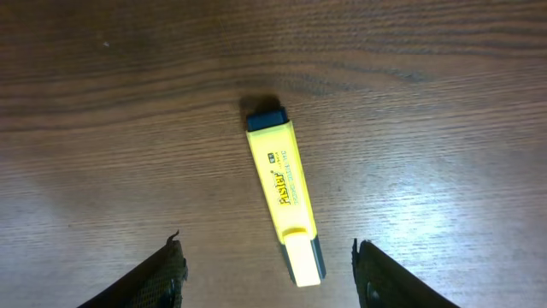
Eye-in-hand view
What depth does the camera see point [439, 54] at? Estimated at 14.3 cm.
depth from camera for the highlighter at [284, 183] I'd estimate 15.8 cm.
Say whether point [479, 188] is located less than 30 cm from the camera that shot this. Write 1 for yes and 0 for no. 1
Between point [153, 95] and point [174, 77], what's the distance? About 1.7 cm apart.
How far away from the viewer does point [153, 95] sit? The depth is 16.0 cm.
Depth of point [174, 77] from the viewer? 15.6 cm or so.
